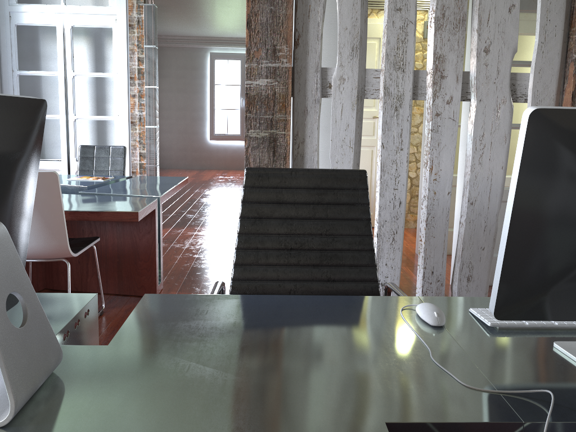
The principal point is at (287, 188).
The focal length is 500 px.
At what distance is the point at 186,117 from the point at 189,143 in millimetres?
587

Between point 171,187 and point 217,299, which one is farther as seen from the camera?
point 171,187

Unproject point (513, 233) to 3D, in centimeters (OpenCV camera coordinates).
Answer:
(42, 8, 92)

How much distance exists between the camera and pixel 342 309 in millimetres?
1208

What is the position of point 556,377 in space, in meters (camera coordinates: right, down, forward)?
(0.49, 0.34, 0.90)

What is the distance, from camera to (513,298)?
3.14ft

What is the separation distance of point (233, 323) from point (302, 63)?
116cm

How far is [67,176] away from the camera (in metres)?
4.28

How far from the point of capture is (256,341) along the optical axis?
1.02 meters

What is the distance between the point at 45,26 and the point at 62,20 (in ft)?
1.57

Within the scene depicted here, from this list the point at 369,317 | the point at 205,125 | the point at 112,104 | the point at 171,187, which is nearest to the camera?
the point at 369,317

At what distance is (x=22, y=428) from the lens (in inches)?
28.3

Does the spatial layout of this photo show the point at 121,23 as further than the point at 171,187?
Yes

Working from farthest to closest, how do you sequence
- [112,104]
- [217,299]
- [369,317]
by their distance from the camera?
[112,104] → [217,299] → [369,317]

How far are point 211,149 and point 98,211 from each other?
898 cm

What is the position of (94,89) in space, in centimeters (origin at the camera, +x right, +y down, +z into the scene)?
(-208, -106, 537)

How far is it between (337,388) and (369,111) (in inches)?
190

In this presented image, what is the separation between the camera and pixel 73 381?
853 mm

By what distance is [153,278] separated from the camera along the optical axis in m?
3.28

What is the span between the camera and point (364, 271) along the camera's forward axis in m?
1.65

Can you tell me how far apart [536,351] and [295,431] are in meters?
0.56

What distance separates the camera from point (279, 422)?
29.5 inches

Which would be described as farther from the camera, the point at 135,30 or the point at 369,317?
the point at 135,30
